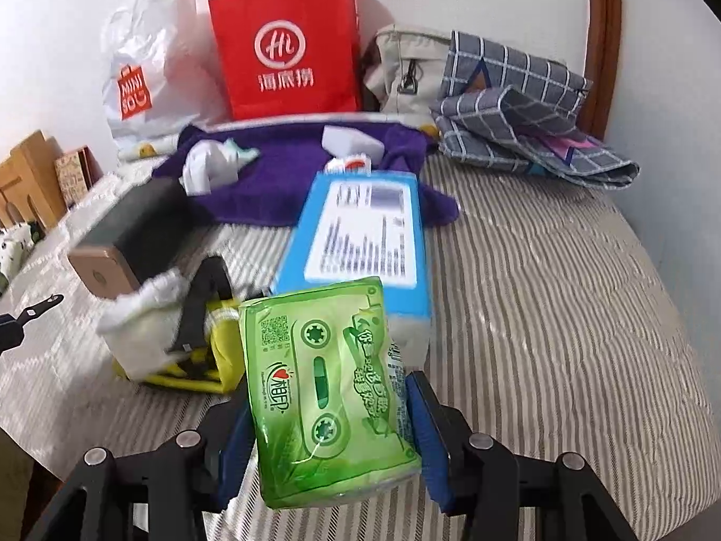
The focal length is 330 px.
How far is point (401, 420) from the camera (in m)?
0.096
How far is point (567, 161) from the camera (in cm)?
30.2
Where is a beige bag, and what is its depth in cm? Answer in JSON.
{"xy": [406, 78], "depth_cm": 42.9}
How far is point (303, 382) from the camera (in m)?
0.098
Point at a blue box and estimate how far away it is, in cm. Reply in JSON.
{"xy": [359, 226], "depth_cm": 21.3}
